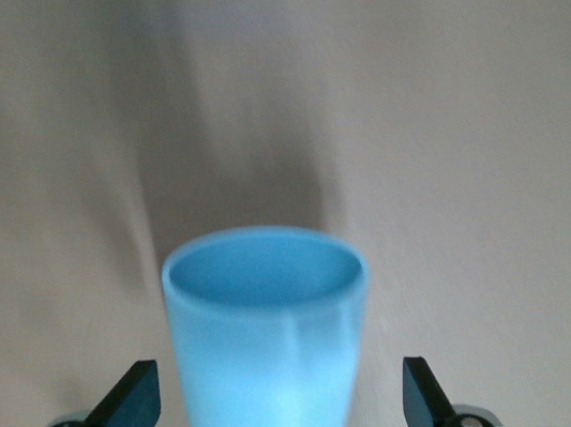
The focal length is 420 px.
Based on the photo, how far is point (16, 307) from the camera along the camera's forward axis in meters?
0.20

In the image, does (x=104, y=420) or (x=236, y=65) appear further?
(x=236, y=65)

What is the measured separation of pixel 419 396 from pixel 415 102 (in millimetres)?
132

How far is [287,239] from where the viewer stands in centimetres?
18.7

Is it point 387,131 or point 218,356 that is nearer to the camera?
point 218,356

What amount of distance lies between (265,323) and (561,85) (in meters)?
0.19

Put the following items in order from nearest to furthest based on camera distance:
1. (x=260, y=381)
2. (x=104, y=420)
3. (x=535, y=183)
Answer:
(x=104, y=420), (x=260, y=381), (x=535, y=183)

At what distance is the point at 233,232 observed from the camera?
0.20m

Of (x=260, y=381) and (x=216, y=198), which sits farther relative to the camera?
(x=216, y=198)

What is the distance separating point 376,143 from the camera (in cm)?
19.5

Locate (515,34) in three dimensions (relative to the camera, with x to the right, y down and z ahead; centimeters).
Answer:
(11.2, -8.7, 19.5)

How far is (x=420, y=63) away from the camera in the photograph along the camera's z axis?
7.62 inches

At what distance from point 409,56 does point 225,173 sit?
0.338 ft

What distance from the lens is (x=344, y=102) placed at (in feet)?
0.62

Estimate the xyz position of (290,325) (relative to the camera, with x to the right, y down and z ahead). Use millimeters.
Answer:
(2, 40, 149)

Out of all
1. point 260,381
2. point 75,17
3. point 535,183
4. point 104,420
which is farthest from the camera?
point 535,183

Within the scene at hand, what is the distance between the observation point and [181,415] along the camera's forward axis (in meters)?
0.22

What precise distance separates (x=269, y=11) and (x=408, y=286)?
14.7 cm

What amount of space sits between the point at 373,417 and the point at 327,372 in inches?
3.15

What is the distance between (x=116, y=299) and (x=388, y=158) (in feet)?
0.48

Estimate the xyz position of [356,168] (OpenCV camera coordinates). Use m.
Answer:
(0.034, -0.021, 0.196)

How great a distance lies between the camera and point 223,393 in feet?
0.51

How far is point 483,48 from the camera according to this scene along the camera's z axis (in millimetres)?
195
